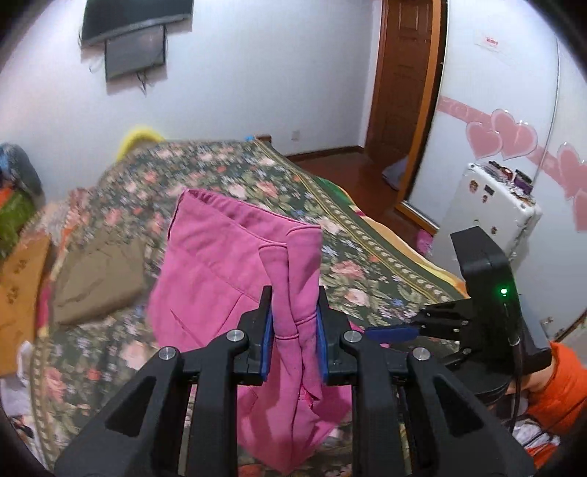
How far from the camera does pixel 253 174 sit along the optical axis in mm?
520

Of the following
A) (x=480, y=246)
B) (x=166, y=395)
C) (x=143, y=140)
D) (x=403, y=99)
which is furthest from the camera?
(x=403, y=99)

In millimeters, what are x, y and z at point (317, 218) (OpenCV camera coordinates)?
(47, -38, 463)

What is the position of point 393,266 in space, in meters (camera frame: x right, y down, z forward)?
(0.179, 0.053, 0.381)

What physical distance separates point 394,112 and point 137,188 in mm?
2118

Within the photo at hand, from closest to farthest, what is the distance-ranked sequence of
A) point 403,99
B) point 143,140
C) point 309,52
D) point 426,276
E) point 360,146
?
point 426,276 < point 143,140 < point 309,52 < point 403,99 < point 360,146

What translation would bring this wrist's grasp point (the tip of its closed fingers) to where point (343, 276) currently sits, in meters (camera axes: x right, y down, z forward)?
(0.071, 0.023, 0.188)

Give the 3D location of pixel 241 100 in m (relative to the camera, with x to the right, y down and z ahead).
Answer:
(-0.384, -0.980, 1.376)

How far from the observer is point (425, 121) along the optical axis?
998mm

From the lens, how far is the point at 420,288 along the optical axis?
33.0cm

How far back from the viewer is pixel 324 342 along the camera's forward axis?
0.245 feet

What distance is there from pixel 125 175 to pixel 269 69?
4.398 feet

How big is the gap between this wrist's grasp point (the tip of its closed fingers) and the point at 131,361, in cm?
24.0

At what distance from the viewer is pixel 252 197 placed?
465mm

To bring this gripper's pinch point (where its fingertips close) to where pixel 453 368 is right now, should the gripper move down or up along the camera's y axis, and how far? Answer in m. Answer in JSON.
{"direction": "down", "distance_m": 0.061}

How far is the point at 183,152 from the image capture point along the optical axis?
65.6cm

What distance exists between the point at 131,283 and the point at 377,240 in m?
0.46

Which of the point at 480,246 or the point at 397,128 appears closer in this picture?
the point at 480,246

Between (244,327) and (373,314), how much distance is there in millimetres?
217

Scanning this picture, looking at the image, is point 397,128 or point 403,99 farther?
point 397,128

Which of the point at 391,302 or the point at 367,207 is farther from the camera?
the point at 367,207

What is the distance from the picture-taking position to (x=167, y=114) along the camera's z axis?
114.4cm

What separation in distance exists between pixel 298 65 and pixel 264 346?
1.92 metres

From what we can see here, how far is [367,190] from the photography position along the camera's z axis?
167.4cm

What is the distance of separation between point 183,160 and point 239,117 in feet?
3.45

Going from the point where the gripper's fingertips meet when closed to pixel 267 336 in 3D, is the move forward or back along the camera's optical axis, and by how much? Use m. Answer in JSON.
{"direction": "back", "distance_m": 0.052}

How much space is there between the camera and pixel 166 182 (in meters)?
0.53
